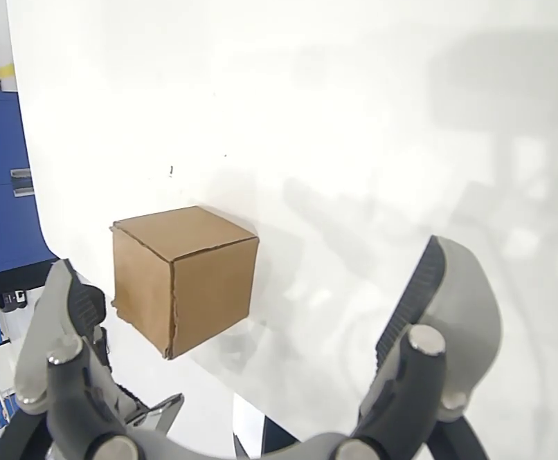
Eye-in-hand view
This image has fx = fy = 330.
- depth at the carton at (x=183, y=277): 208 mm
- the surface at (x=105, y=272) z distance from camera: 453 mm
- more distant: the surface at (x=34, y=95) or the surface at (x=403, y=31): the surface at (x=34, y=95)
- the surface at (x=238, y=108) → the carton at (x=183, y=277) length: 129 mm
- the surface at (x=403, y=31) / the surface at (x=235, y=190) distance: 147 mm
- depth margin the surface at (x=47, y=201) over the surface at (x=416, y=67): 380 mm
- the surface at (x=238, y=108) range from camera: 245 mm
- the surface at (x=235, y=190) depth: 264 mm
